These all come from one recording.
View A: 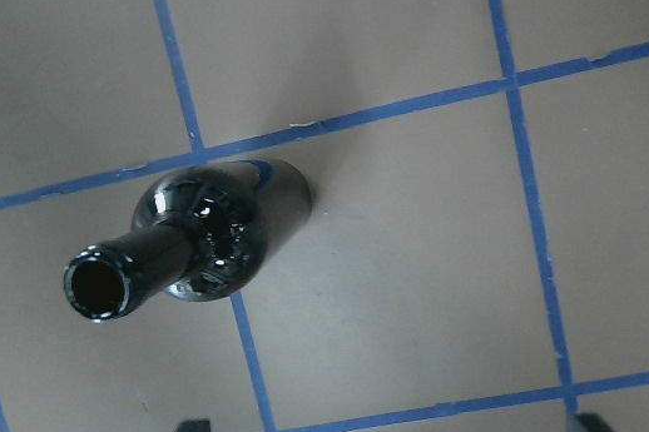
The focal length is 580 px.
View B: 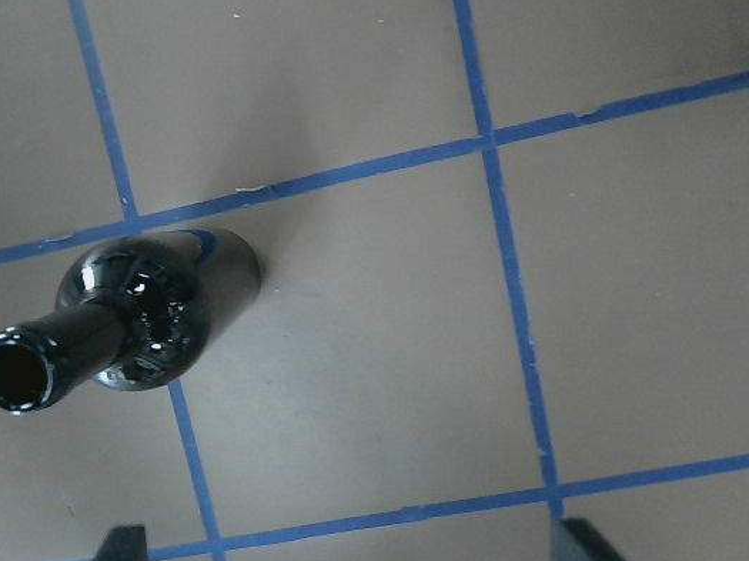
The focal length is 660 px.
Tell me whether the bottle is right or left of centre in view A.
left

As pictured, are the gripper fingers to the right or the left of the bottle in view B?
right

